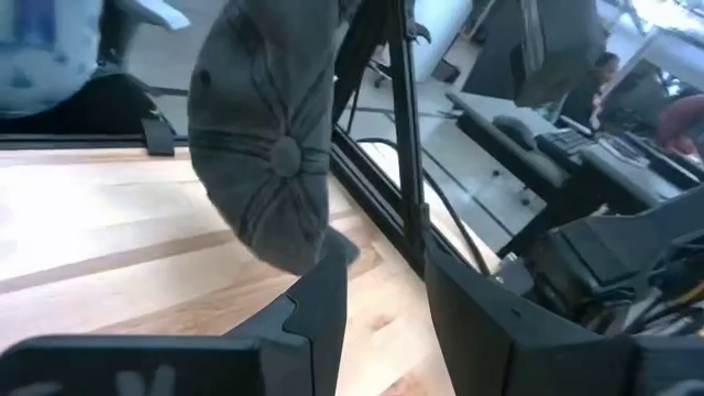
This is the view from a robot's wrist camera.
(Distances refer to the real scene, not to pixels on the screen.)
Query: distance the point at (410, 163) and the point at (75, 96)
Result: 755 millimeters
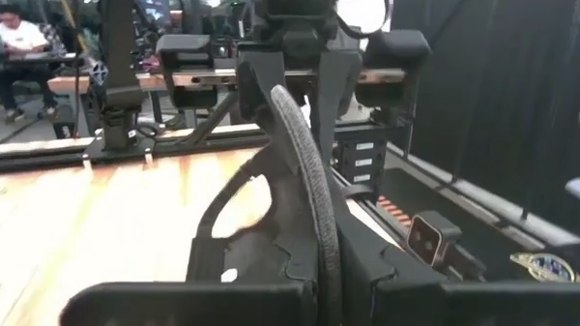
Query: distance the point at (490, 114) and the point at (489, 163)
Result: 326 millimeters
